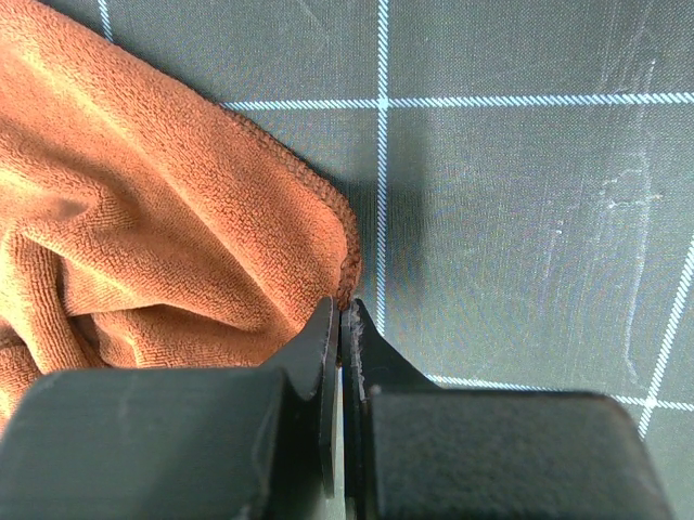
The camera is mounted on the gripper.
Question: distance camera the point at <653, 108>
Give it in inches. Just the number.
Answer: 5.1

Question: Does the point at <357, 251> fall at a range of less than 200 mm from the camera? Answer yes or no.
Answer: Yes.

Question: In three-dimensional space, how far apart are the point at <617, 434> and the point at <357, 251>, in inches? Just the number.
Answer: 4.9

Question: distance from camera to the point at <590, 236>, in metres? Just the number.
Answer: 0.145

